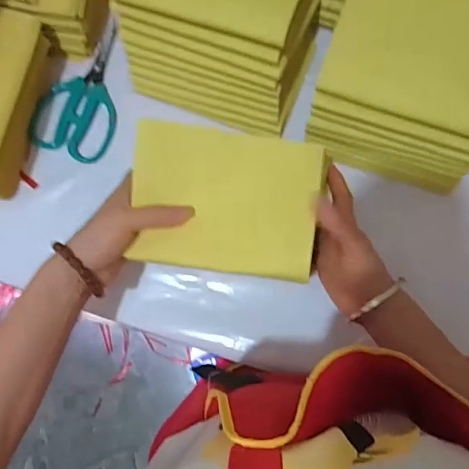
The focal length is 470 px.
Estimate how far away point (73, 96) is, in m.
0.489
